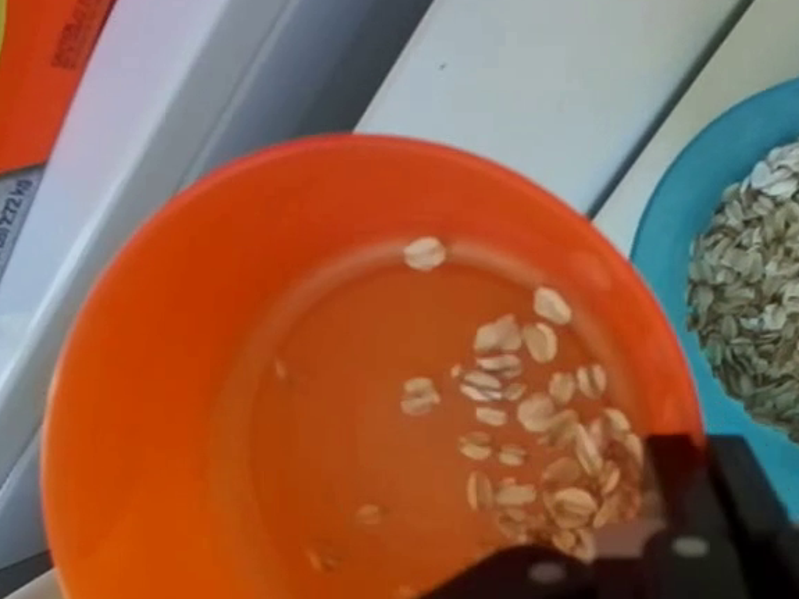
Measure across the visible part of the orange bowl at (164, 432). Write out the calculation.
Physical size ≈ 11.1 cm
Opposite edges: (46, 524), (625, 261)
Apparent size = √((625 − 46)² + (524 − 261)²) = 636 px
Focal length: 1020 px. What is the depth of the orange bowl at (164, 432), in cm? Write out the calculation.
Depth = focal length × physical size / apparent size = 1020 × 11.1 / 636 = 17.8 cm
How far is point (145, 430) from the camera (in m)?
0.194
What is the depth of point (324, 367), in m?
0.203
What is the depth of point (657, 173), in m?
0.326
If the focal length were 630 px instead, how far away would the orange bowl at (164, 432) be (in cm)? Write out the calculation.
Depth = focal length × physical size / apparent size = 630 × 11.1 / 636 = 11.0 cm
